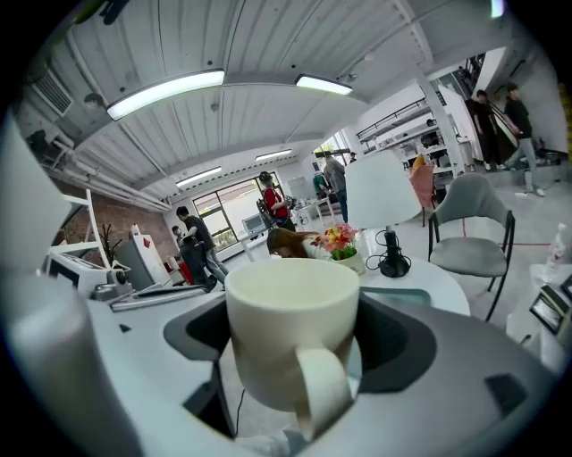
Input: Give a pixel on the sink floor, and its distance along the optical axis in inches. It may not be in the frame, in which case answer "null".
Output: null
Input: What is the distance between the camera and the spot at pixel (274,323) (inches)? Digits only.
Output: 2.4
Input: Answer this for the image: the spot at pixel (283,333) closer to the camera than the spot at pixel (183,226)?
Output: yes
